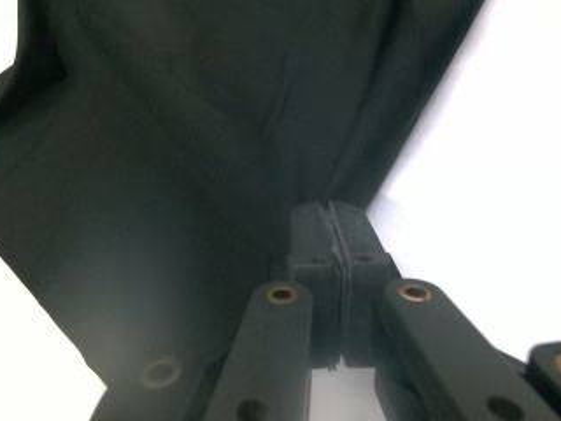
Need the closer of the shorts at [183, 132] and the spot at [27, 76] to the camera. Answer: the shorts at [183, 132]
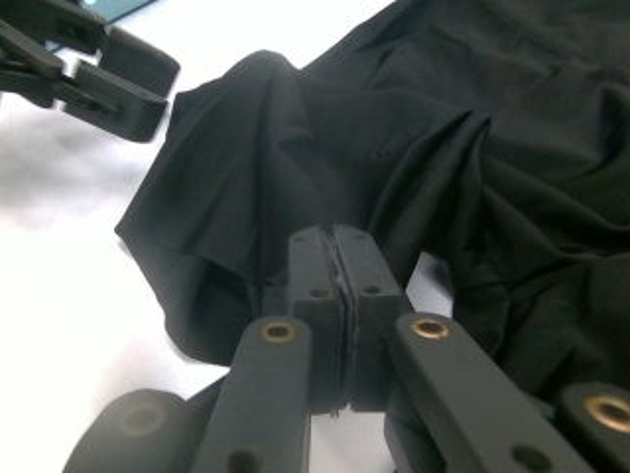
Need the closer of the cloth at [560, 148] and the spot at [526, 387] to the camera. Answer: the spot at [526, 387]
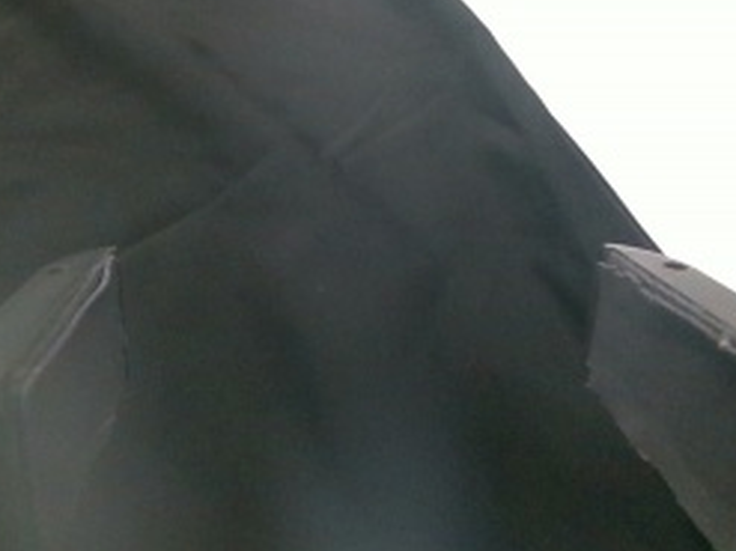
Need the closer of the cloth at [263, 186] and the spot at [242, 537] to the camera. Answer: the spot at [242, 537]
